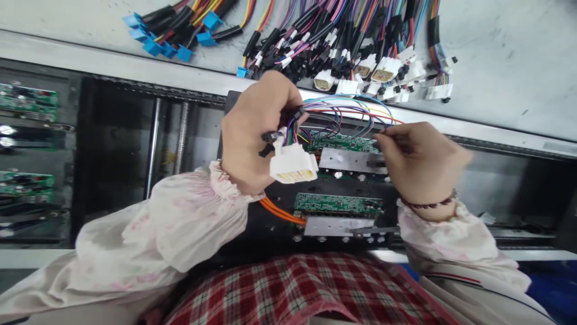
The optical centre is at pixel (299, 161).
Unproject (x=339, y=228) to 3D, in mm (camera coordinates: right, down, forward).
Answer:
(61, 137, 216)

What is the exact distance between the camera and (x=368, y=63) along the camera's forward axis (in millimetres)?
199

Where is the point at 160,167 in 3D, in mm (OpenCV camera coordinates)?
(-290, 16, 294)

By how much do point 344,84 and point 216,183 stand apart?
23.8 cm

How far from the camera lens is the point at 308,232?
8.23 inches

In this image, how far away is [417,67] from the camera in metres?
0.194

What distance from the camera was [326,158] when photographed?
0.198 m

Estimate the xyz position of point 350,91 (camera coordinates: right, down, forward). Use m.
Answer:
(0.075, -0.138, 0.209)

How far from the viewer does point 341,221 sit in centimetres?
21.6

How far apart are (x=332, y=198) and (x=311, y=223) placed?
63 mm

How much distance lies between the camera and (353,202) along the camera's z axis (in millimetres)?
250

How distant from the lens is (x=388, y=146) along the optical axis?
173mm

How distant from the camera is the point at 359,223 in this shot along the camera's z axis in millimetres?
221

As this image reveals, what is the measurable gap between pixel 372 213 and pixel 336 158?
0.167 m

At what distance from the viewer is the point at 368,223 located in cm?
22.4

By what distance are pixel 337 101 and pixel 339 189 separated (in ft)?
0.580
